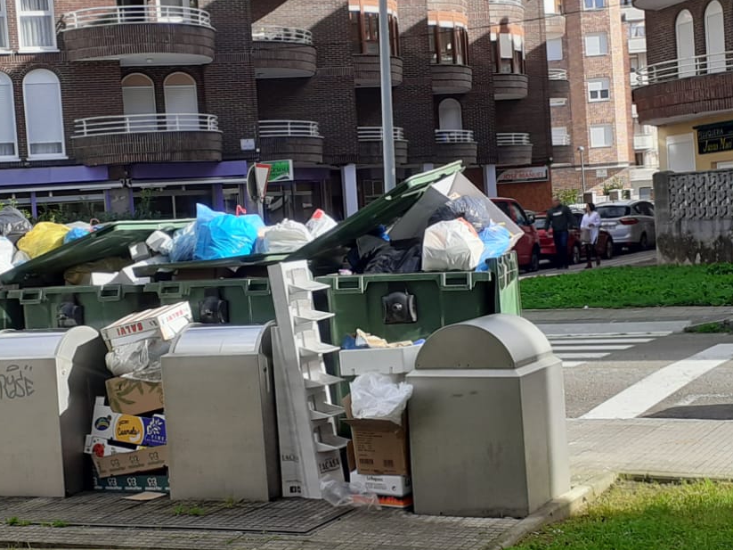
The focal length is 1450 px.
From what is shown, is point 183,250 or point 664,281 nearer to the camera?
point 183,250

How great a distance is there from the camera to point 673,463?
883cm

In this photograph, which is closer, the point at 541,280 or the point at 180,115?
the point at 541,280

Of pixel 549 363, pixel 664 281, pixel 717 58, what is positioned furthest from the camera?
pixel 717 58

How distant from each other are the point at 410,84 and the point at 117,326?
46589 mm

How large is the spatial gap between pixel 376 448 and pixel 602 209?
117 feet

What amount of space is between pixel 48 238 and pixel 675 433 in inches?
180

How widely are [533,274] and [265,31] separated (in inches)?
701

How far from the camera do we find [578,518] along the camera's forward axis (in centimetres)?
710

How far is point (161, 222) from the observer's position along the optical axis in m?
10.1

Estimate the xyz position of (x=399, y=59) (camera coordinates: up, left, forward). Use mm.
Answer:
(7852, -1197, 52702)

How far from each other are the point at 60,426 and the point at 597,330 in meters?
12.7

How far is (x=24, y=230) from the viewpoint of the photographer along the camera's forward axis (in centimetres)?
1083

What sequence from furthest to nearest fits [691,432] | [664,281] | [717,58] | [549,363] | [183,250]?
[717,58], [664,281], [691,432], [183,250], [549,363]

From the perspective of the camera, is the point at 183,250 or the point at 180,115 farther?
the point at 180,115

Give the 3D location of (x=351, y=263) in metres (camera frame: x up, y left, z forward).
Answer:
(0.07, 0.09, 8.65)

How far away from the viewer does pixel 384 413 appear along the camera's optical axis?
23.6ft

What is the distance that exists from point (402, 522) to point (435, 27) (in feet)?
161

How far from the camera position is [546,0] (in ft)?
257

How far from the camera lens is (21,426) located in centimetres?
822

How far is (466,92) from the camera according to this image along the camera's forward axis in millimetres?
56260

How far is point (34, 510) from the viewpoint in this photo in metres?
7.91

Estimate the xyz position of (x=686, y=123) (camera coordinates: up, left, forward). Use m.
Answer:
(3.80, -8.00, 36.31)
